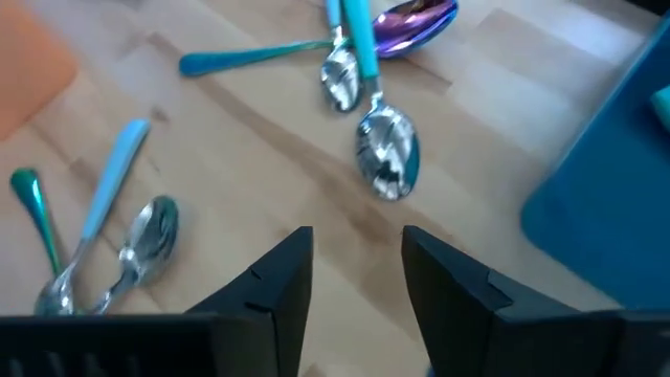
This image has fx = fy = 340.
**Question:** What translation vector, in cm, points from the camera to the teal handle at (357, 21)? Axes: x right, y down, z forward.
**Answer:** (1.6, -11.8, 24.3)

